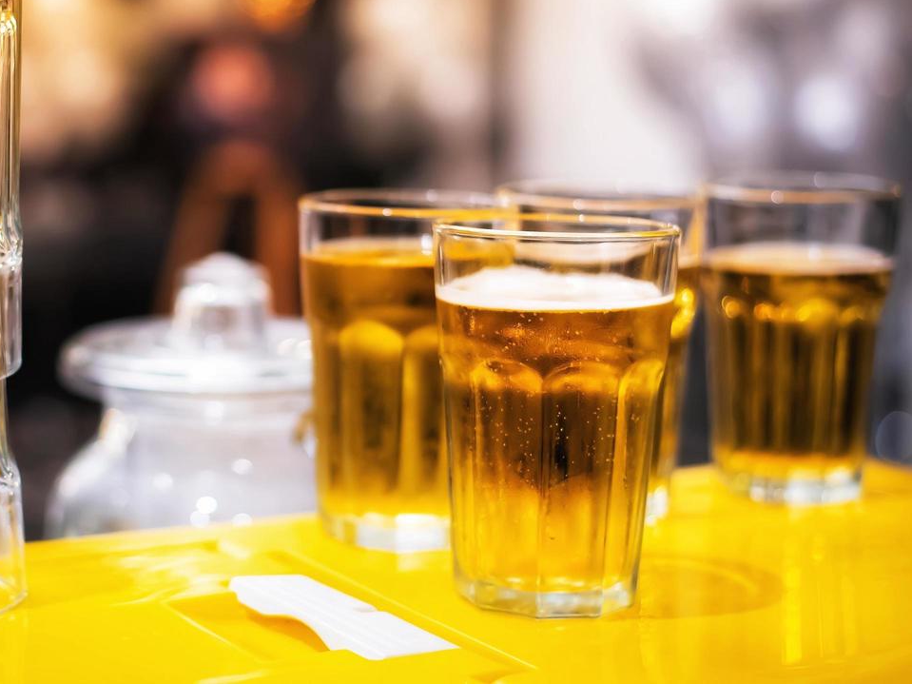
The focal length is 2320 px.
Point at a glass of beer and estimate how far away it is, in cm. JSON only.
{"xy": [551, 400], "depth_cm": 76.3}
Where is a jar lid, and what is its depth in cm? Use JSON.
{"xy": [196, 342], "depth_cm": 110.2}
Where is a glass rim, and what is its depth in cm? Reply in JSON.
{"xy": [580, 236], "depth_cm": 75.8}
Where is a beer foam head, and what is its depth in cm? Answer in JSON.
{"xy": [550, 289], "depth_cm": 77.0}
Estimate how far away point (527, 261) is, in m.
0.776
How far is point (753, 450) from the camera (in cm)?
93.9
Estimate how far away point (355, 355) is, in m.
0.859
